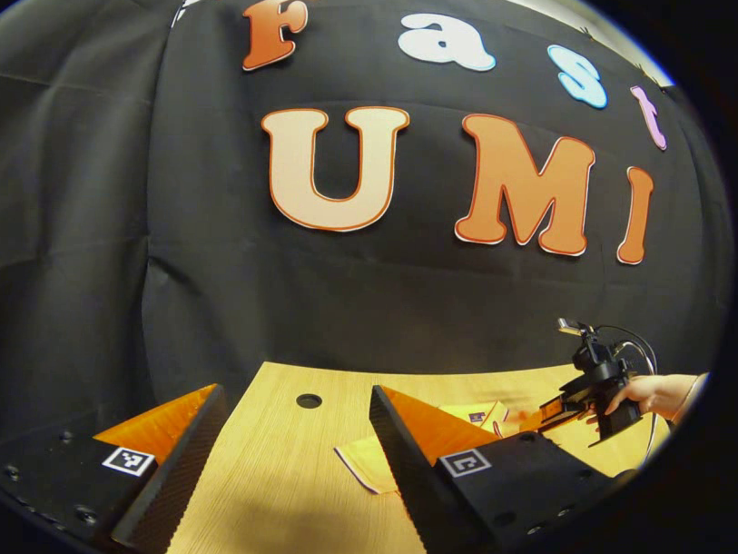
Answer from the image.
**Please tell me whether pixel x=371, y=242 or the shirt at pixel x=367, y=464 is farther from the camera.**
Pixel x=371, y=242

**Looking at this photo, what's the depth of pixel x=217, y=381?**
Around 26.4 inches

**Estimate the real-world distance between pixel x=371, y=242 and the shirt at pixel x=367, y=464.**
Around 19.5 inches

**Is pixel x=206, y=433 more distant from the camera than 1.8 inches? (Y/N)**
Y

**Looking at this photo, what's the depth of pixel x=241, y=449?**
Around 14.9 inches

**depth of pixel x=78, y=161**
Around 12.1 inches

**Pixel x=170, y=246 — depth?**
Around 21.2 inches

